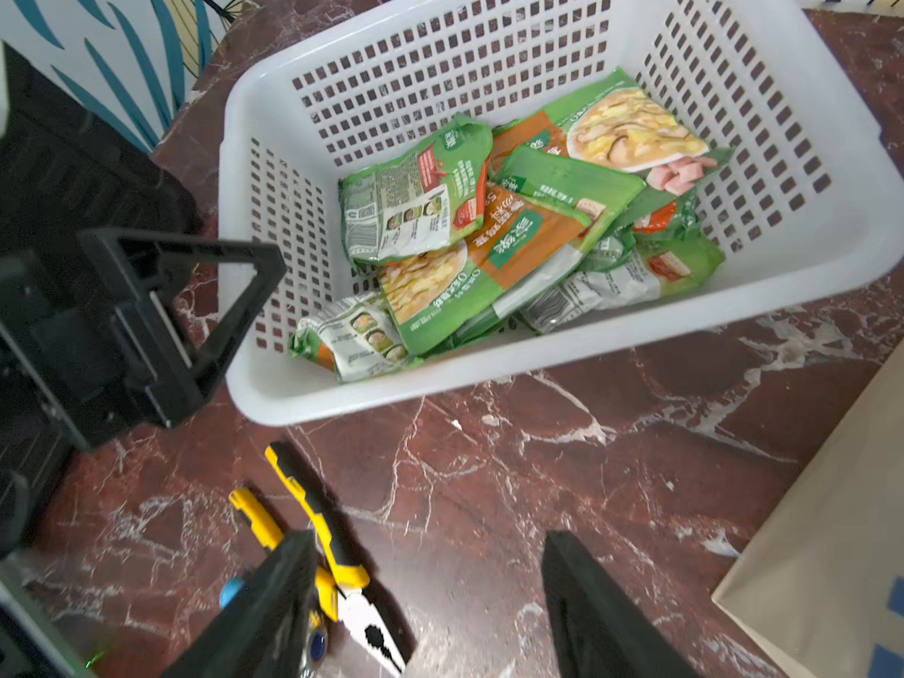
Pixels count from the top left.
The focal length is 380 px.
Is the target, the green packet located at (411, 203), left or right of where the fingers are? Left.
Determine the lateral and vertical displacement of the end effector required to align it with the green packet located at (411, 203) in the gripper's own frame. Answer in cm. Left by 1.6 centimetres and up by 3.5 centimetres.
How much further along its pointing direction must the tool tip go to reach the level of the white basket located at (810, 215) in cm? 14.1 centimetres.
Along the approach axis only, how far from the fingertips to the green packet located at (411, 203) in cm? 27.5 centimetres.
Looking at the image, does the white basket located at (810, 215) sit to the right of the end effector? Yes.
